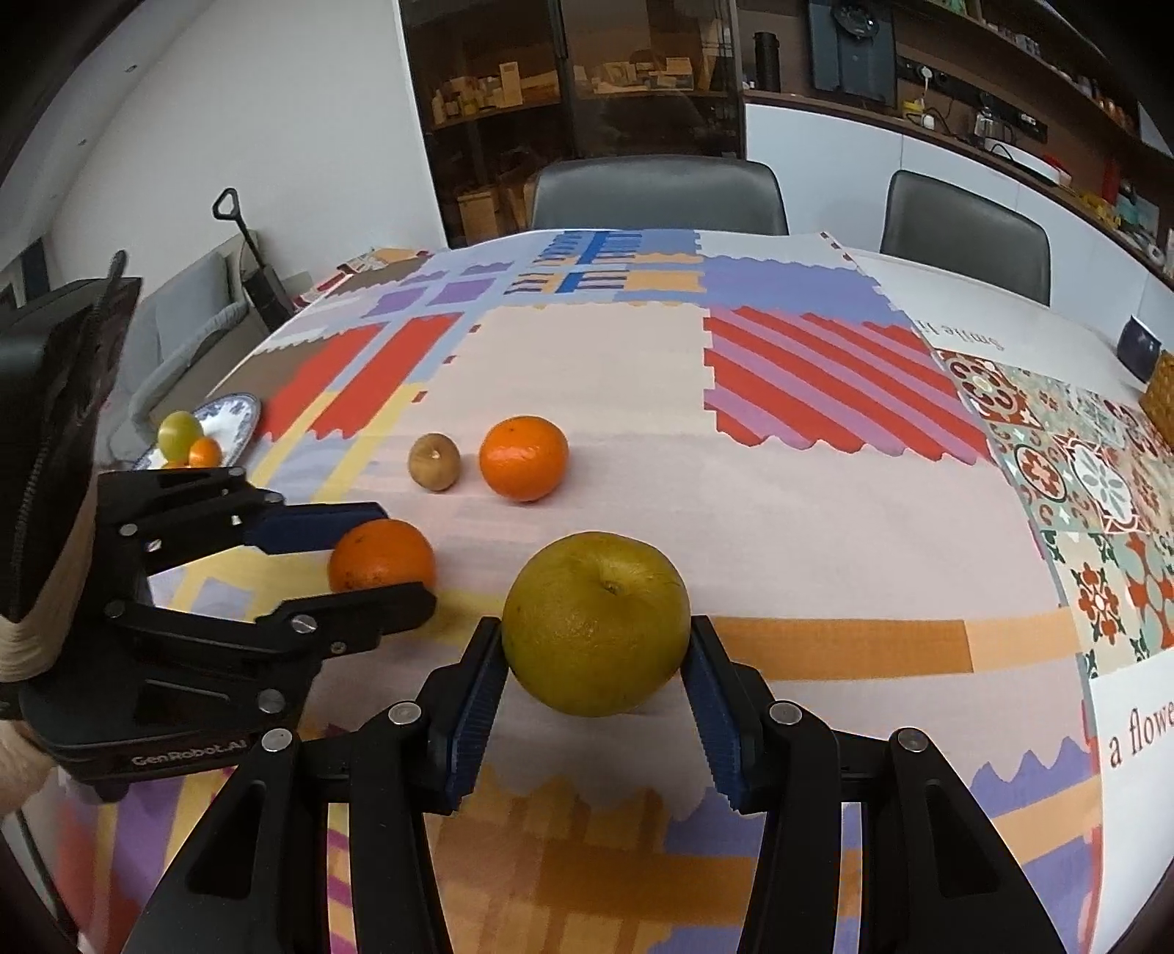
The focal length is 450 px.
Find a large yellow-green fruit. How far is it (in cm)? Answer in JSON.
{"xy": [596, 610], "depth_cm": 9.3}
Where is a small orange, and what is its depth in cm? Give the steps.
Pixel: (523, 452)
Edges: (483, 440), (563, 474)
Apparent size = √((563 - 483)² + (474 - 440)²) = 87 px
Actual size ≈ 3.9 cm
Depth = focal length × actual size / apparent size = 450 × 3.9 / 87 = 20.2 cm
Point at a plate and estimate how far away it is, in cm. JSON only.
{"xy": [230, 419], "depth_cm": 30.9}
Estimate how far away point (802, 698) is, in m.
0.134
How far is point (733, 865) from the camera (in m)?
0.101
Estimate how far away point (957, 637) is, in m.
0.135
